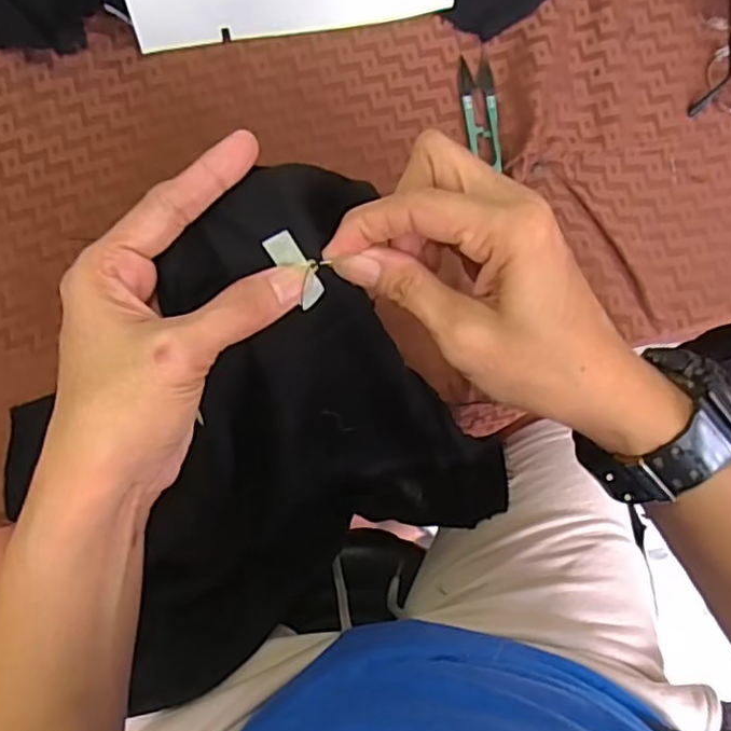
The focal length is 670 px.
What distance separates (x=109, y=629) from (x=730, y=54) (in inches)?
22.03

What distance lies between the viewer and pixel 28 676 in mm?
250

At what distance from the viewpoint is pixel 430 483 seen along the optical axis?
599mm

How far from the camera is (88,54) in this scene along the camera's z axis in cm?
48.9

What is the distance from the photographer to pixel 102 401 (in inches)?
9.45

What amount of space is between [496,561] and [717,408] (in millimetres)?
286

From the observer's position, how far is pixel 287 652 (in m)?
0.481

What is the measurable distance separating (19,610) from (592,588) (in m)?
0.399

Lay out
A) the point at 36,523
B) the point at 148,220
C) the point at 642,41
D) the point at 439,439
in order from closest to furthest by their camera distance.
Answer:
1. the point at 36,523
2. the point at 148,220
3. the point at 439,439
4. the point at 642,41

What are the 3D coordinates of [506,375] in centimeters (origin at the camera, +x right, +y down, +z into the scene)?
(5.5, 0.4, 26.2)

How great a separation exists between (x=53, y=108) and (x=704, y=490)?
47.6 centimetres

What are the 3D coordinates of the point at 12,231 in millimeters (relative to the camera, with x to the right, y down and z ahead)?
(-242, -91, 461)

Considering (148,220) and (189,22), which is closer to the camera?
(148,220)

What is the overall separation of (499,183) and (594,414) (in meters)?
0.099

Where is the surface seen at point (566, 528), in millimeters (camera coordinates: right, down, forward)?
(158, 129, 521)

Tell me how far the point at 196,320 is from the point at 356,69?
1.071 feet

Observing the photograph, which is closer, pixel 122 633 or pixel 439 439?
pixel 122 633

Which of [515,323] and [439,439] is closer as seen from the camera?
[515,323]

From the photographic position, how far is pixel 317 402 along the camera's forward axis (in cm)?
38.5

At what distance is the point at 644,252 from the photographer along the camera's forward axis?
1.586 feet

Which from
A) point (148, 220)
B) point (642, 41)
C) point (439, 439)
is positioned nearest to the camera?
point (148, 220)

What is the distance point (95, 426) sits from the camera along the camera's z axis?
23.9cm

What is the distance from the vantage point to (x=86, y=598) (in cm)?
25.8
